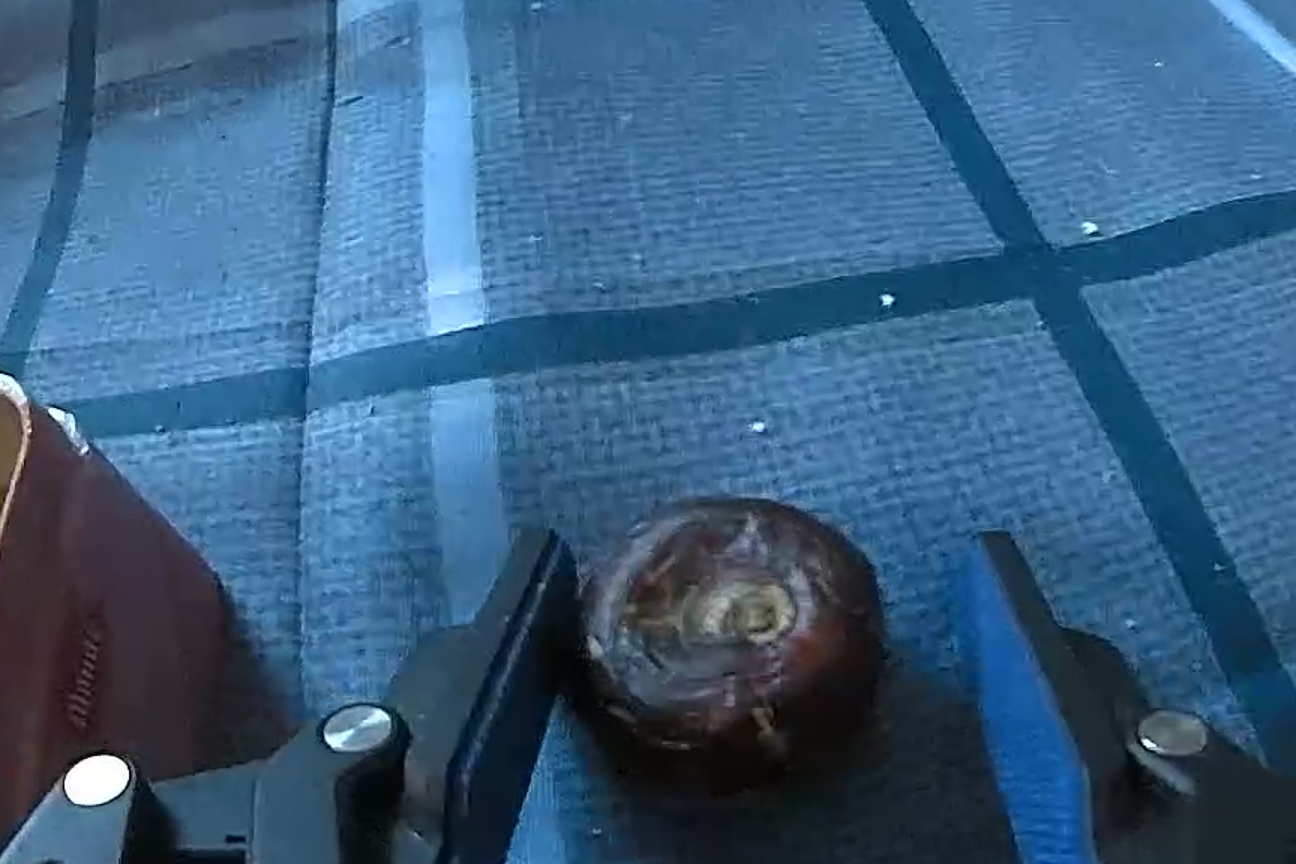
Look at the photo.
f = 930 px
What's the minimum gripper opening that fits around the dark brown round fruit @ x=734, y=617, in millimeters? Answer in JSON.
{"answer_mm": 35}
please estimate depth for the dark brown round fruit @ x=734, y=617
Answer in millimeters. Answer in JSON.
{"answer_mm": 101}
